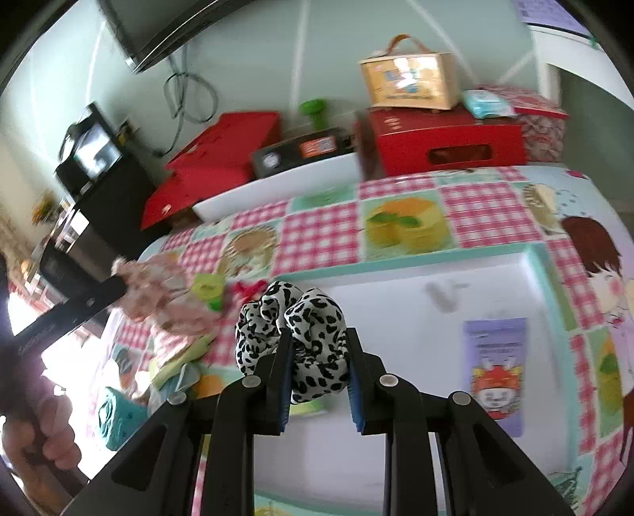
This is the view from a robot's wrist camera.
Prompt: Please give distance of the surface at (523, 237) from the surface at (166, 177). Measure in cm.
Response: The straight-line distance between the surface at (523, 237) and the surface at (166, 177) is 109.4 cm.

Prompt: Depth check: which is nearer the camera, the surface at (172, 224) or the surface at (523, 237)?
Response: Measured from the camera, the closer of the surface at (172, 224) and the surface at (523, 237) is the surface at (523, 237).

Prompt: Along the viewing direction, how far away is the surface at (166, 177) in cm?
Response: In camera coordinates, the surface at (166, 177) has a depth of 79.6 cm.

Prompt: is the surface at (394, 143) more distant from the lens than the surface at (185, 207)
Response: no

Prompt: Checking: how far is the surface at (187, 356) from my camera right now in cm?
Response: The image puts the surface at (187, 356) at a depth of 26.2 cm.

Prompt: is the camera less than 4 cm away from the surface at (170, 405)
Response: no

Prompt: If you stretched a string from the surface at (394, 143) straight to the surface at (172, 224), how long would it be in cm?
Response: As the crow flies, the surface at (394, 143) to the surface at (172, 224) is 76.9 cm.

Prompt: Length of the straight line joining the surface at (170, 405) and the surface at (185, 207) in cm?
Response: The surface at (170, 405) and the surface at (185, 207) sit about 61.9 cm from each other.

